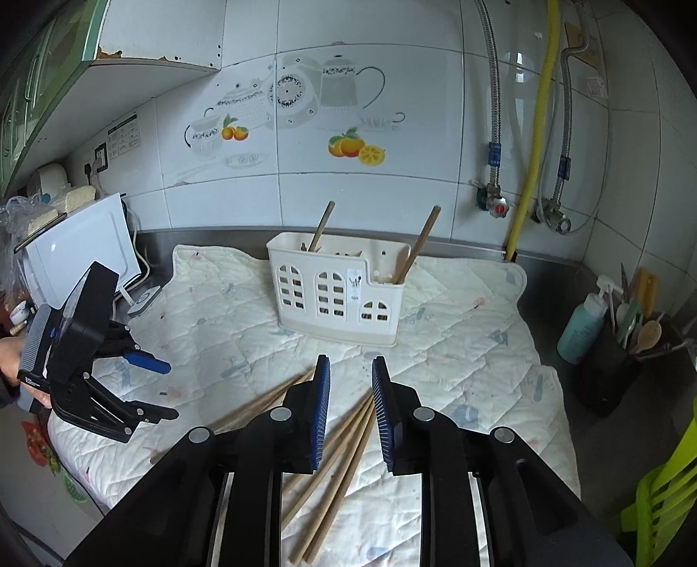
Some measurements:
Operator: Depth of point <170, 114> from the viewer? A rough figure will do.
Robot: The depth is 40 centimeters.
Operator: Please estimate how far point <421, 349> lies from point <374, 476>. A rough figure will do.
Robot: Approximately 21 centimeters.
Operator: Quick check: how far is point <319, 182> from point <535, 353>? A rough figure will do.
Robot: They're about 49 centimeters apart.
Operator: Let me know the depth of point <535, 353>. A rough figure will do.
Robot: Roughly 36 centimeters.
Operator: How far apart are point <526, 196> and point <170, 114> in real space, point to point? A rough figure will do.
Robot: Approximately 76 centimeters.
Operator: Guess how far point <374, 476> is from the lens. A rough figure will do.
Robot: Approximately 23 centimeters.
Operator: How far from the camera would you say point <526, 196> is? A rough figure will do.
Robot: 37 centimeters, roughly.
